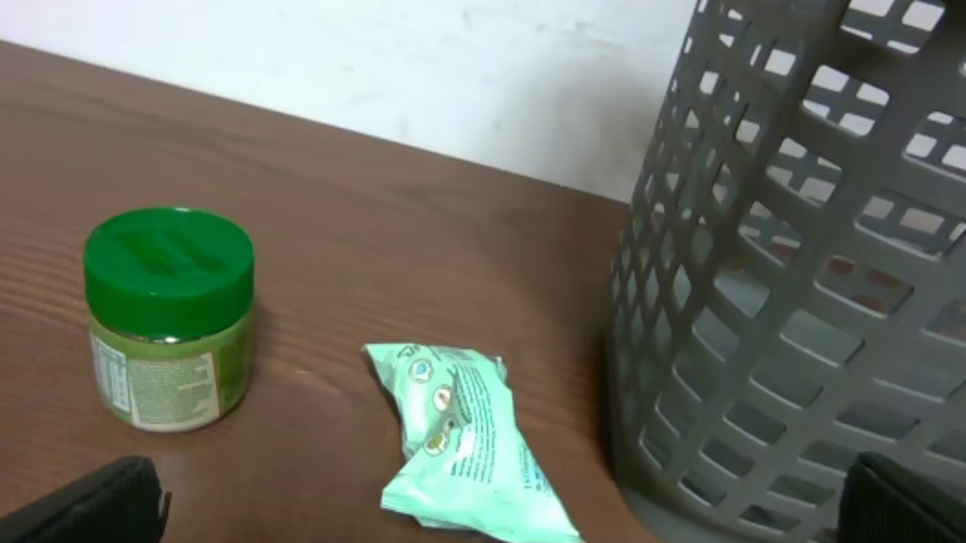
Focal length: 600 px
What is the maximum extent of the green-lidded jar at (169,255)? Answer: That's around 9.8cm.
